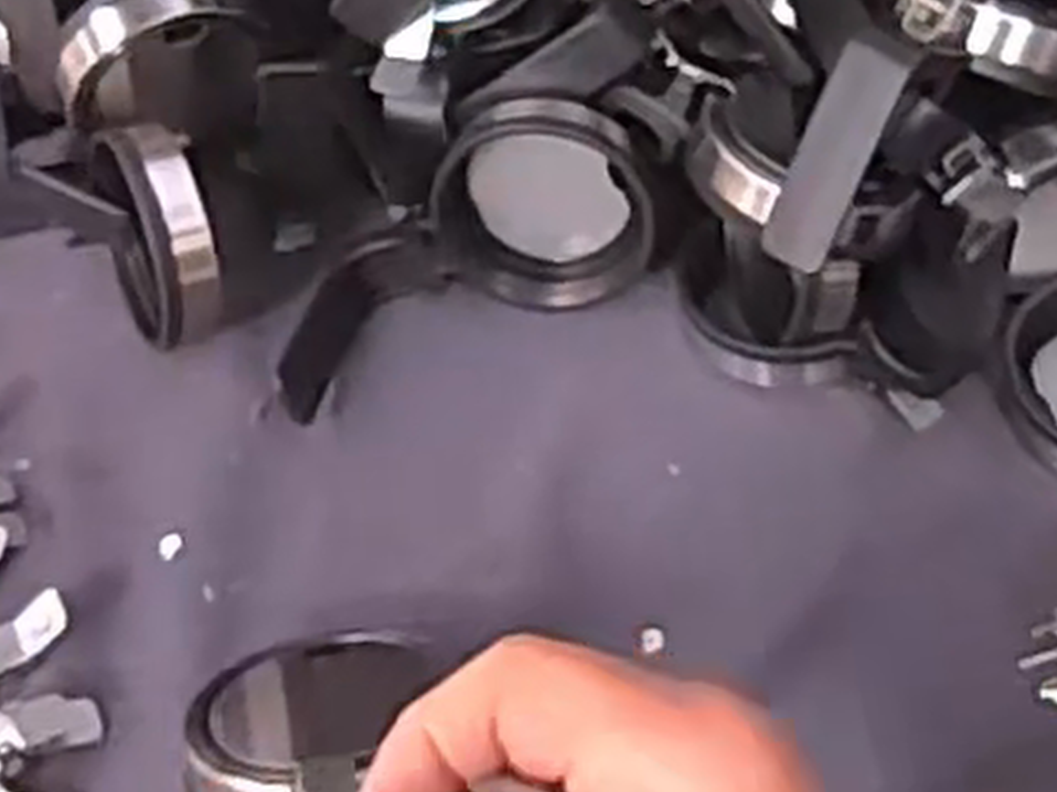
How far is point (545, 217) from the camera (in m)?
0.520
